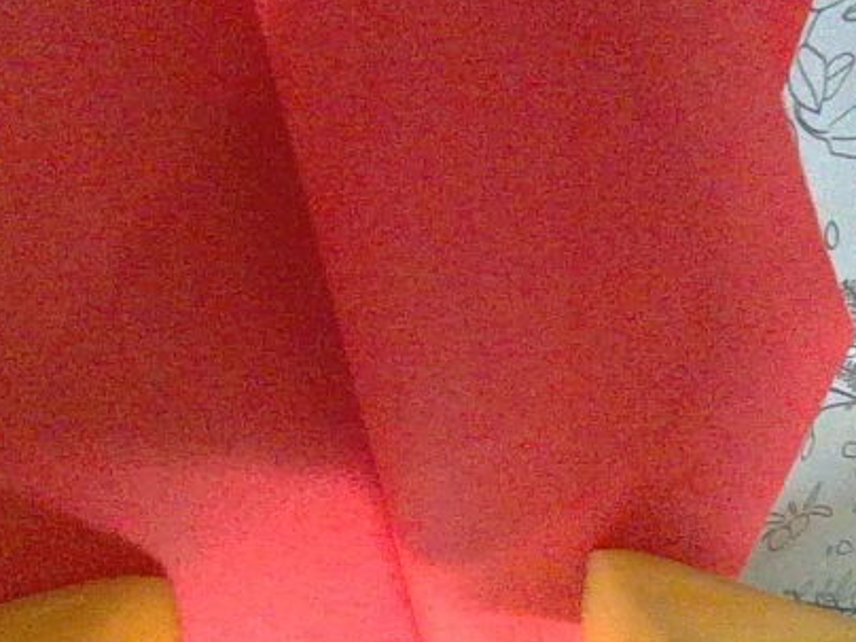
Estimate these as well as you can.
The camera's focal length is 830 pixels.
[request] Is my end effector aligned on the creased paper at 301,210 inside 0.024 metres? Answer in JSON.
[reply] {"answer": false}
